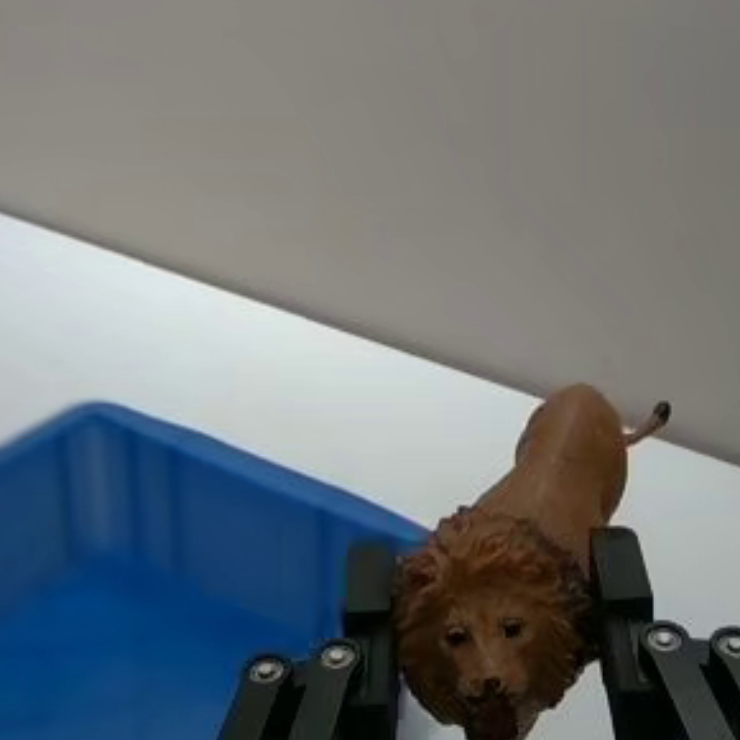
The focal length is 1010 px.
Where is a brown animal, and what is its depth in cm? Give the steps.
Position in the image: (496, 623)
Edge pixels: (427, 544), (588, 593)
Size in pixels = √((588 − 427)² + (593 − 544)²) = 168 px
Real size ≈ 2.6 cm
Distance = focal length × real size / size in pixels = 1010 × 2.6 / 168 = 15.6 cm
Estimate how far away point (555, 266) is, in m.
0.57
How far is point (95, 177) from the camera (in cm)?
72.5
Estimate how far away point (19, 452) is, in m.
0.39
